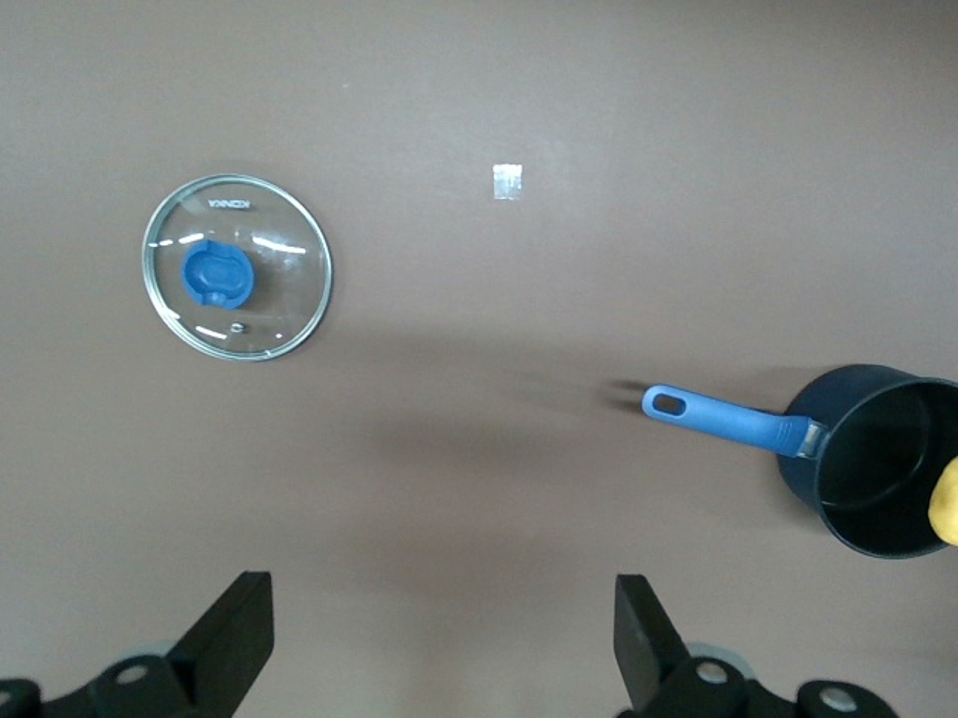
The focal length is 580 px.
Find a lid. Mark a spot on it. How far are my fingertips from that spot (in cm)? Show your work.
Where the fingertips would meet: at (447, 584), depth ≈ 16.4 cm
Lid: at (237, 267), depth ≈ 48.8 cm
Forward = object depth − fingertip depth = 48.8 − 16.4 = 32.4 cm
Right of the fingertips ≈ -19.8 cm
Down from the fingertips ≈ -14.6 cm
Total distance = √(forward² + right² + down²) = √(32.4² + (-19.8)² + (-14.6)²) = 40.7 cm
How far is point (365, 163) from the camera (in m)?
0.513
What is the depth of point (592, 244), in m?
0.532
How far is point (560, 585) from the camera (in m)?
0.610
